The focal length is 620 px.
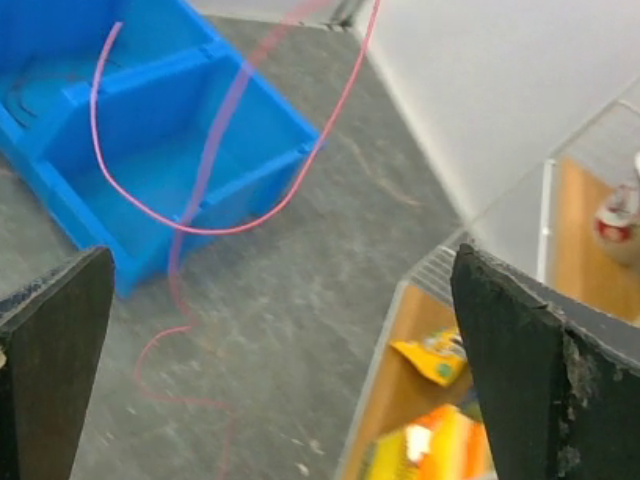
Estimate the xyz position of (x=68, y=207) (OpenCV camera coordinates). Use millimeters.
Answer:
(-217, -28, 516)

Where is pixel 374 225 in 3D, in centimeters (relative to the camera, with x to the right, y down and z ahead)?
(6.5, -1.9, 75.1)

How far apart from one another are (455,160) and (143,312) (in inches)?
20.08

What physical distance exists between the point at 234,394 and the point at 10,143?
0.299 metres

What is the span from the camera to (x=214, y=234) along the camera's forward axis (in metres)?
0.601

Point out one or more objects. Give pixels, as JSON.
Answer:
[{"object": "cable", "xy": [225, 231]}]

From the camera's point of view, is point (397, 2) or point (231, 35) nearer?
point (231, 35)

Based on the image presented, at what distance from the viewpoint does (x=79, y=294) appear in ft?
0.410

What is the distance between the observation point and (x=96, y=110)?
1.728 ft

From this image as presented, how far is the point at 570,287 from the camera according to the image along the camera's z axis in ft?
1.410

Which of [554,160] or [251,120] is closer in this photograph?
[554,160]

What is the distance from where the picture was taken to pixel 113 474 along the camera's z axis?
18.53 inches

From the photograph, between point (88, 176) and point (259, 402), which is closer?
point (259, 402)

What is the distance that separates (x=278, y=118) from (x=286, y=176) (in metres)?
0.062

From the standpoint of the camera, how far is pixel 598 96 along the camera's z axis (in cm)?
70.1

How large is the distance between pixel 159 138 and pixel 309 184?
0.615 ft

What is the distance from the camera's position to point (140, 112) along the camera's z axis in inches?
23.08

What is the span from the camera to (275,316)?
615mm
